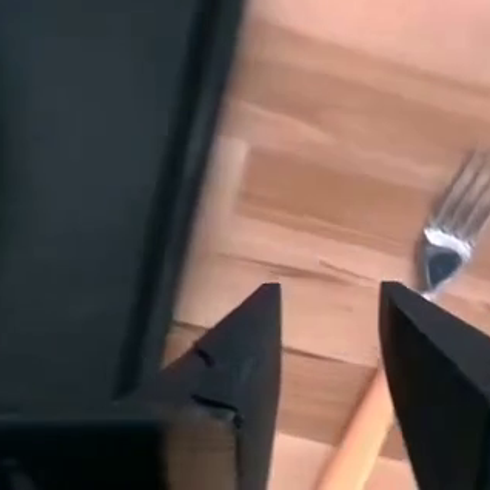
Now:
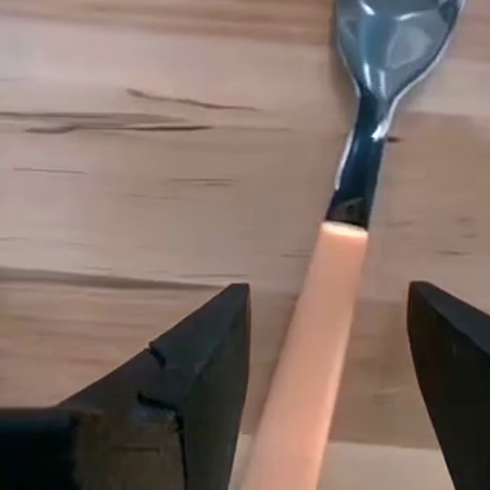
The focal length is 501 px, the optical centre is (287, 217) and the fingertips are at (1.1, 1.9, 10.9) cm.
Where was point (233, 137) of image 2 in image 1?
[363, 290]
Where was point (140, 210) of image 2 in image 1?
[312, 316]
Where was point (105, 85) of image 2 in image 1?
[311, 257]
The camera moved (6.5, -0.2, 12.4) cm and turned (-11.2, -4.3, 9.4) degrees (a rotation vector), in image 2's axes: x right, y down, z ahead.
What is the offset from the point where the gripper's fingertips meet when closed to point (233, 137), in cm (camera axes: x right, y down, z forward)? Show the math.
Match in image 1: (363, 290)
Lens distortion: small
With the camera's turn undone = (363, 290) rotated by (11.2, 4.3, -9.4) degrees = (404, 176)
Parallax in x = 404 - 233 = 171 px
Pixels from centre = 404 - 287 = 117 px
Depth = (focal length * move right - pixels from centre * move ahead) / parallax = (501 * 6.5 - 117 * 12.4) / 171 = (3256.5 - 1450.8) / 171 = 1805.7 / 171 = 10.6 cm
Right of the camera = (x - centre x) * depth / focal length = (233 - 287) * 10.6 / 501 = -1.1 cm
Down from the camera = (y - centre y) * depth / focal length = (137 - 217) * 10.6 / 501 = -1.7 cm
From the fingertips = (right, down, depth) - fingertips = (-1.1, -1.7, 10.6) - (1.1, 1.9, 10.9) = (-2.2, -3.6, -0.3) cm
Between the fingers? no
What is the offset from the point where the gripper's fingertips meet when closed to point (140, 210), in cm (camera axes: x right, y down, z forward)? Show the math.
Match in image 1: (312, 316)
Lens distortion: small
With the camera's turn undone = (312, 316) rotated by (11.2, 4.3, -9.4) degrees = (357, 209)
Parallax in x = 357 - 140 = 217 px
Pixels from centre = 357 - 287 = 70 px
Depth = (focal length * move right - pixels from centre * move ahead) / parallax = (501 * 6.5 - 70 * 12.4) / 217 = (3256.5 - 868) / 217 = 2388.5 / 217 = 11.0 cm
Right of the camera = (x - centre x) * depth / focal length = (140 - 287) * 11.0 / 501 = -3.2 cm
Down from the camera = (y - centre y) * depth / focal length = (210 - 217) * 11.0 / 501 = -0.2 cm
From the fingertips = (right, down, depth) - fingertips = (-3.2, -0.2, 11.0) - (1.1, 1.9, 10.9) = (-4.3, -2.1, 0.1) cm
Between the fingers? no
